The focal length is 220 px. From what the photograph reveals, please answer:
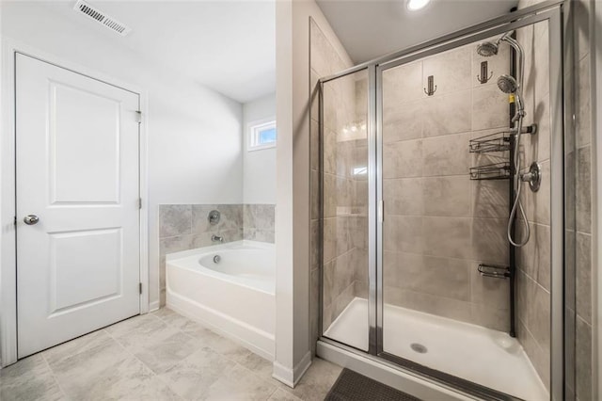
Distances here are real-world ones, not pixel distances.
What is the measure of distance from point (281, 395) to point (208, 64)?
2790mm

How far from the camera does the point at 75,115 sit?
5.71ft

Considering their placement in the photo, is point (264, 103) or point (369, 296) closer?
point (369, 296)

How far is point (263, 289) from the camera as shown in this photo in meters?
1.54

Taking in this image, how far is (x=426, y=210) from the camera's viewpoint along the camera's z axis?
6.24ft

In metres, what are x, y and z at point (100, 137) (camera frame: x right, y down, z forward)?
(-1.67, -0.52, 1.86)

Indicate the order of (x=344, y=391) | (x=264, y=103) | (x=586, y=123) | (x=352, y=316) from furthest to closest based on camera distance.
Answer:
(x=264, y=103) > (x=352, y=316) > (x=344, y=391) > (x=586, y=123)

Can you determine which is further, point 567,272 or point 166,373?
point 166,373

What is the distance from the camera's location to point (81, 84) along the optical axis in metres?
1.77

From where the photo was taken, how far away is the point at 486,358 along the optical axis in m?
1.42

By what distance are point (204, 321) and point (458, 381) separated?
1.78 m

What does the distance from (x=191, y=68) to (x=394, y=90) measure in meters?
2.04

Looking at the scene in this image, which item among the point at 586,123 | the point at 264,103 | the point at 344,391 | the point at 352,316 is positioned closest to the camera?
the point at 586,123

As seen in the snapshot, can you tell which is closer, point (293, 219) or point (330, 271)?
point (293, 219)

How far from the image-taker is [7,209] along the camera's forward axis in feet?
4.75

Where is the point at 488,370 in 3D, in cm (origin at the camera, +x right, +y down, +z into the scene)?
(109, 99, 131)

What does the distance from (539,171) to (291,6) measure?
1641mm

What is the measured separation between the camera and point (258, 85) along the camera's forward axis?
270 centimetres

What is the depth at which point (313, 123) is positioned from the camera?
151 centimetres

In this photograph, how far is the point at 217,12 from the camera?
1.68m

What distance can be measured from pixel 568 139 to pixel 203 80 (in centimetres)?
299

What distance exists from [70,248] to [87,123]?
3.25 feet

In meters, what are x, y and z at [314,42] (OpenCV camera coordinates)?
(0.09, -1.06, 1.51)
